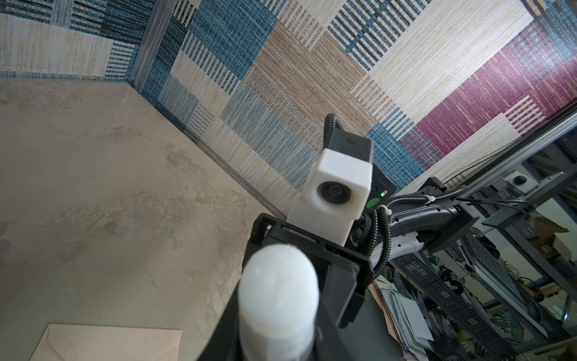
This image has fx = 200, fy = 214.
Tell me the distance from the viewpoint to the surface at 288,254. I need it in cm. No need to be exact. The camera is 6 cm from the surface at 288,254.
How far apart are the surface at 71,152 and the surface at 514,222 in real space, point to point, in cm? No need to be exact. Looks like 94 cm.
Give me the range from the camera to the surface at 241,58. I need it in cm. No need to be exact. About 62 cm.
